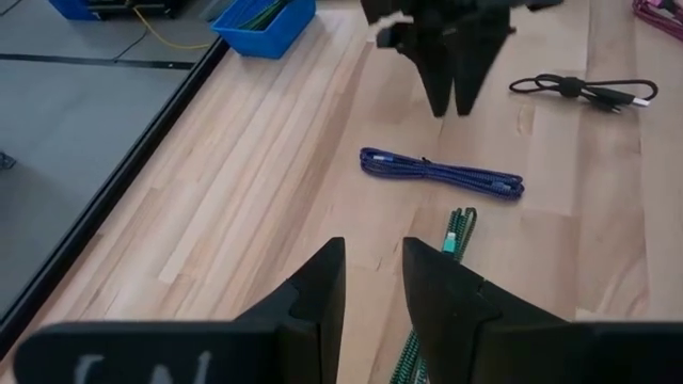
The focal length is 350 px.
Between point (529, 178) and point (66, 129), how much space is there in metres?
2.740

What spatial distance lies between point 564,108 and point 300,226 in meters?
0.307

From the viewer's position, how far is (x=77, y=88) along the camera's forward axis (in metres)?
2.453

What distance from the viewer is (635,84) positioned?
0.358 m

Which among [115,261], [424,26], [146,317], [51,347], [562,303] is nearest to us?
[51,347]

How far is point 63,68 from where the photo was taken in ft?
8.713

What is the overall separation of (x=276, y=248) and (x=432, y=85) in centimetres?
22.7

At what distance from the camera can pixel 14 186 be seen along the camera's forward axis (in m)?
2.013

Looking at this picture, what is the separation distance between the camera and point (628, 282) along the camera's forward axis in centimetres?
26.7

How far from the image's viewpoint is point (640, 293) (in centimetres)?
26.1

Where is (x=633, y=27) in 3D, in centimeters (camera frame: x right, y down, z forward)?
(33.7, -19.6, 39.9)

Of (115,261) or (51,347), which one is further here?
(115,261)

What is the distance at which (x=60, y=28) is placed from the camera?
305.9 cm

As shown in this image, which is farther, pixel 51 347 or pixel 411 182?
pixel 411 182

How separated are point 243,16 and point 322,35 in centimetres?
13.7

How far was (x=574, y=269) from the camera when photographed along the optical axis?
0.281 m

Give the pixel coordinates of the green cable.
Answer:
(454, 240)

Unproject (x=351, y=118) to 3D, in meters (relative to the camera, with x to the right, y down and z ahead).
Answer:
(0.009, -0.095, 0.432)
